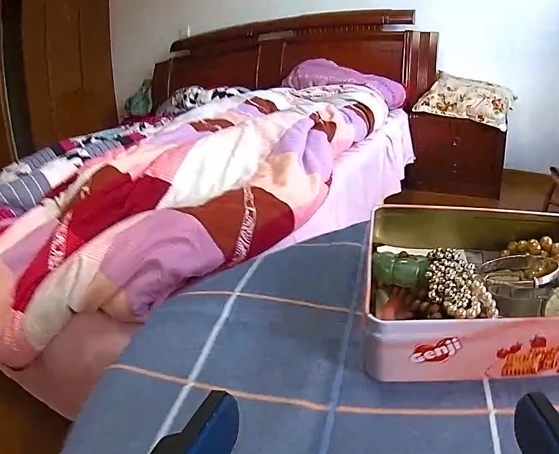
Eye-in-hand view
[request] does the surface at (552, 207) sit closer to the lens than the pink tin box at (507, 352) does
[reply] no
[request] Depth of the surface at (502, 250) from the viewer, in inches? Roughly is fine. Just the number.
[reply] 12
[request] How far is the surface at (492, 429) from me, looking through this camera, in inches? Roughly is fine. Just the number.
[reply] 7
